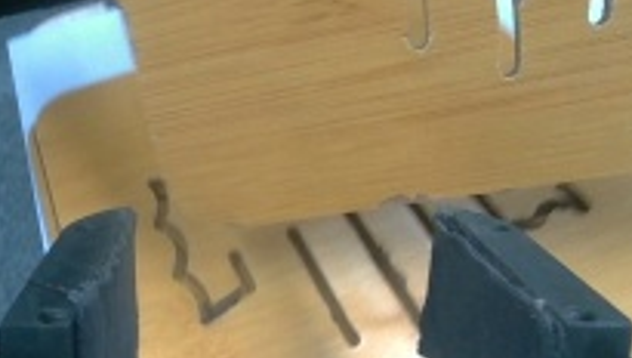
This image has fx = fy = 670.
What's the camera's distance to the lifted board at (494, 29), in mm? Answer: 122 millimetres
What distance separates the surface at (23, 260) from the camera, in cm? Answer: 97.4 centimetres
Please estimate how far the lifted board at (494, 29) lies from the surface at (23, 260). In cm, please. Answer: 99.0 centimetres
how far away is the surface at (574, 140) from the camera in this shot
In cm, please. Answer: 12.8 centimetres
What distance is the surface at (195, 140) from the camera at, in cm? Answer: 12.8 centimetres
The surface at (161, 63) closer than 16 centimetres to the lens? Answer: yes
